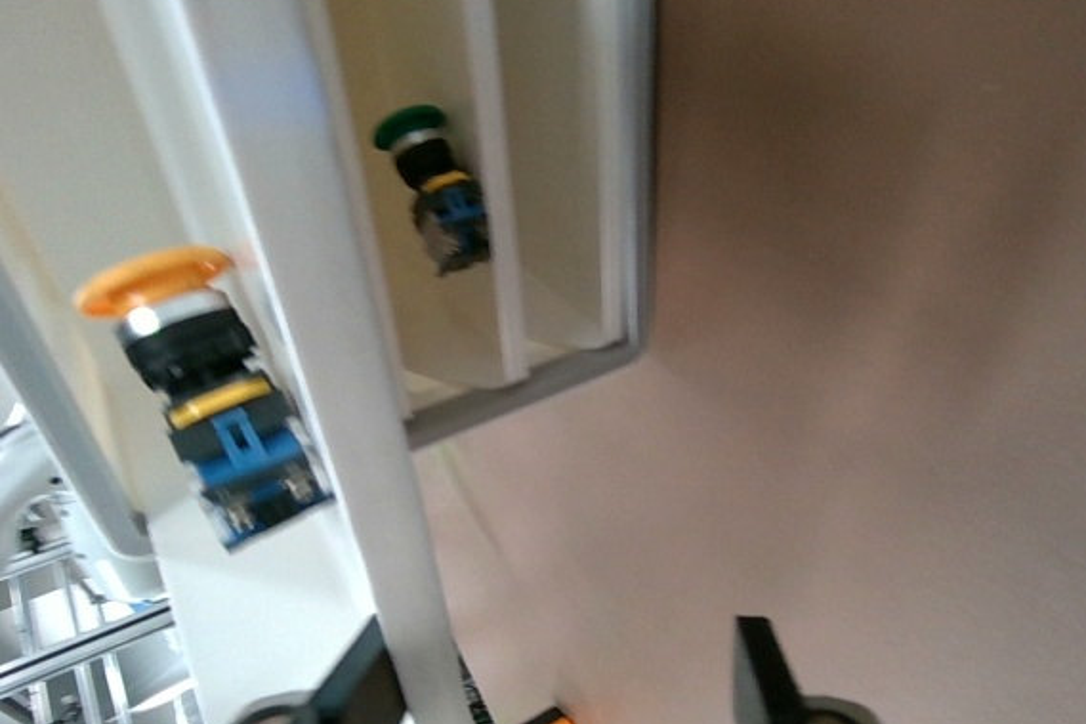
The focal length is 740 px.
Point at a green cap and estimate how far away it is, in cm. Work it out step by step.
Location: (405, 121)
Endpoints: (372, 139), (439, 110)
Size in pixels = sqrt((439 - 372)^2 + (139 - 110)^2) = 73 px
Physical size: about 3.6 cm
Distance = focal length * physical size / size in pixels = 740 * 3.6 / 73 = 36.5 cm
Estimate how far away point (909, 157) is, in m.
0.257
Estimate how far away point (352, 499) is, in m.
0.122
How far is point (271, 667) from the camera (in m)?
0.270
